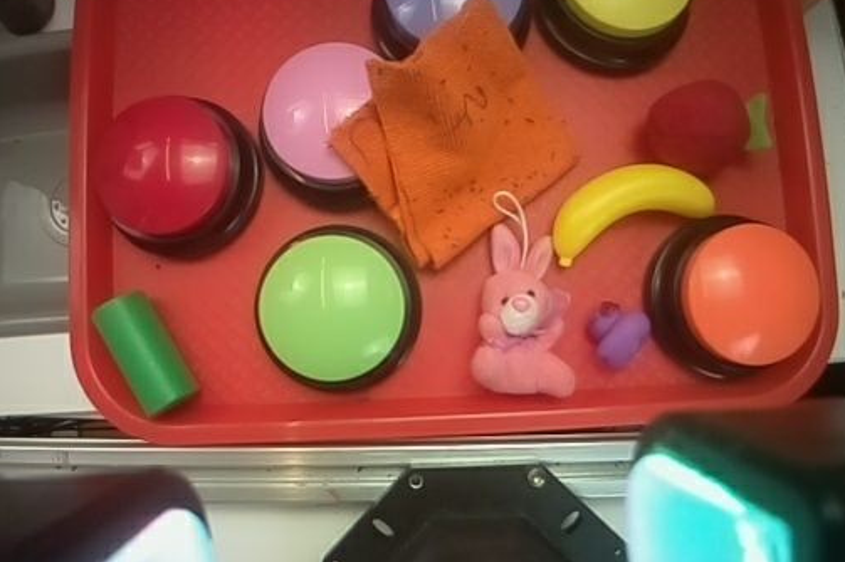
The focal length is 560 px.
in the photo, does the yellow banana have to go down or up to get to the pink button? Return JSON.
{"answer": "up"}
Which way sideways should the red ball move so that it sits halfway across the photo horizontally? Return JSON.
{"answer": "left"}
Can you tell me if the pink button is right or left of the orange cloth at pixel (457, 121) in this shot? Return JSON.
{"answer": "left"}
What horizontal direction, left or right, takes the yellow banana to the orange cloth at pixel (457, 121) in this picture? Return JSON.
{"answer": "left"}
Should the green cylinder go left or right if it is to be horizontally centred in this photo? Return JSON.
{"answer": "right"}
Considering only the image's vertical axis, to reach the orange cloth at pixel (457, 121), which way does the green cylinder need to move? Return JSON.
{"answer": "up"}
